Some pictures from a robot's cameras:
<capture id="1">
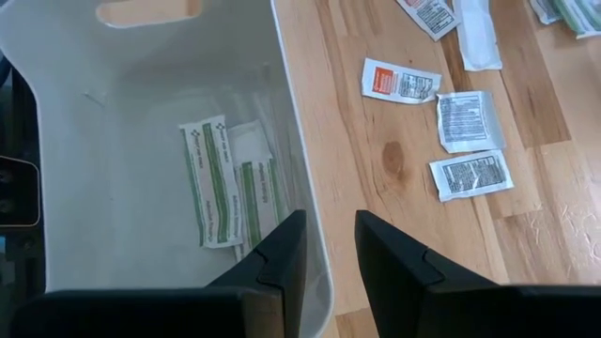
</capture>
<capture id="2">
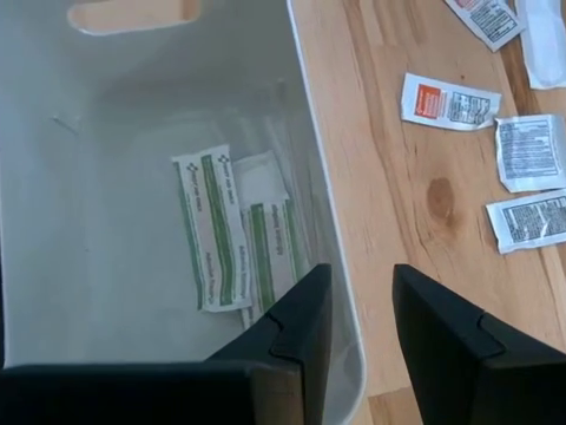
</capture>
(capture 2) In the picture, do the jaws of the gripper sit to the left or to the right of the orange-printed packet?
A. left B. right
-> A
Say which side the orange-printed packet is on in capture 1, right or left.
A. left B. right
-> B
